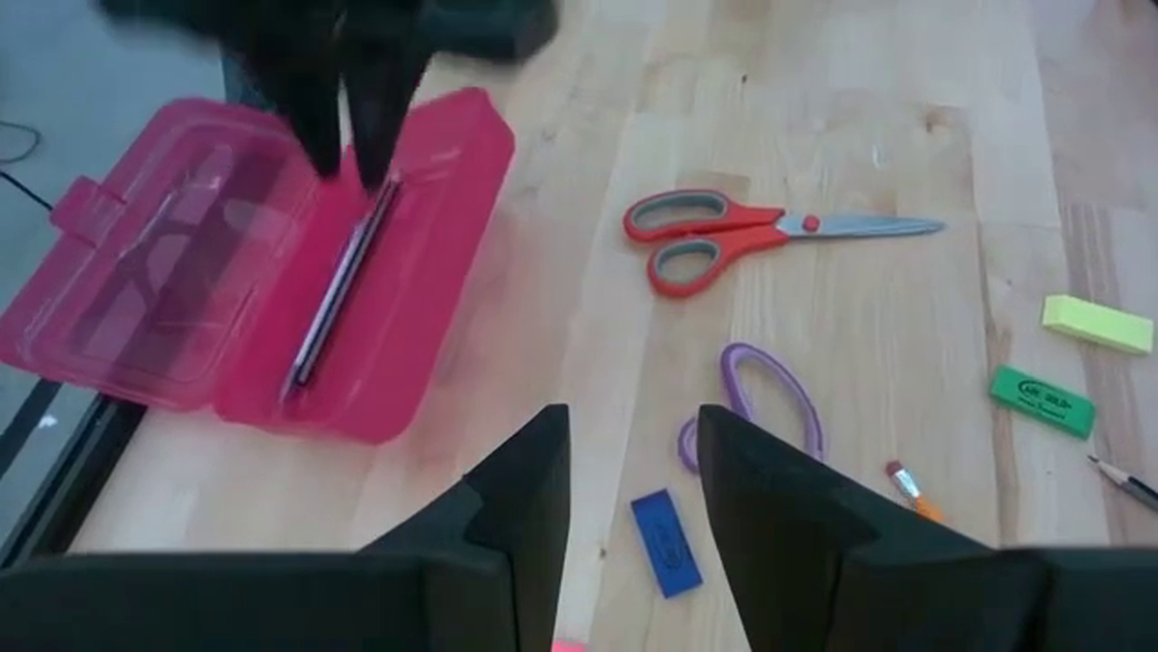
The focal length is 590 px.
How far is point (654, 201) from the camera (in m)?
0.382
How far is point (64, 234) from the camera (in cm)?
36.9
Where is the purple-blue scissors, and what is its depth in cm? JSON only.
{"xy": [742, 352], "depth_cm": 33.0}
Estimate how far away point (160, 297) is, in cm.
38.0
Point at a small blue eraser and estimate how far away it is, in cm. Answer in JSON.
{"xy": [661, 531], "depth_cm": 29.4}
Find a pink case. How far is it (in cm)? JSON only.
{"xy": [158, 316], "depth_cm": 37.5}
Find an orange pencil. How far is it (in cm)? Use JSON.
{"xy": [901, 479], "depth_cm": 29.4}
